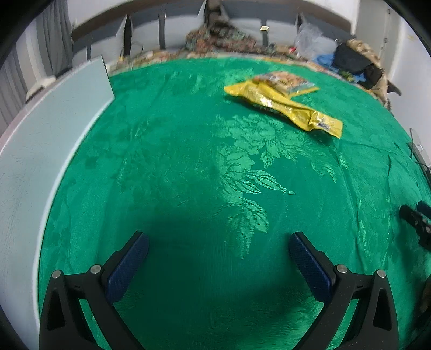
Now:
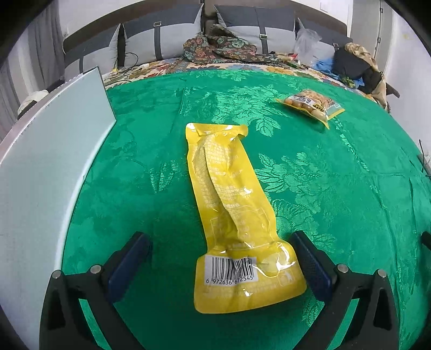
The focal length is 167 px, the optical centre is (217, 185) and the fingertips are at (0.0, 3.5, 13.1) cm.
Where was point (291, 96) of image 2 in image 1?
[260, 75]
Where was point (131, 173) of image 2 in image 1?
[119, 130]
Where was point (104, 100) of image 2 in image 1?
[106, 82]
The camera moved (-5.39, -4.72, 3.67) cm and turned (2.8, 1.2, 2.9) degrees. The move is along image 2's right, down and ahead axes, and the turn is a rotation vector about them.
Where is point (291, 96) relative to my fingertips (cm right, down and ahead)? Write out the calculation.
In image 1: (260, 75)
Lens distortion: too large to triangulate
Estimated depth ≈ 21.7 cm
Right of the camera ≈ 11.7 cm
Down from the camera ≈ -14.1 cm
Offset = (right, down, depth) - fingertips = (11.7, -14.1, 21.7) - (0.0, 3.5, 13.1) = (11.7, -17.6, 8.6) cm
Between the fingers? no
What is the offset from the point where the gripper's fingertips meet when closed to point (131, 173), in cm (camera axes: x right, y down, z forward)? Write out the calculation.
In image 1: (119, 130)
Lens distortion: too large to triangulate
Estimated depth ≈ 15.2 cm
Right of the camera ≈ -8.6 cm
Down from the camera ≈ -1.3 cm
Offset = (right, down, depth) - fingertips = (-8.6, -1.3, 15.2) - (0.0, 3.5, 13.1) = (-8.6, -4.8, 2.1) cm
Between the fingers? no
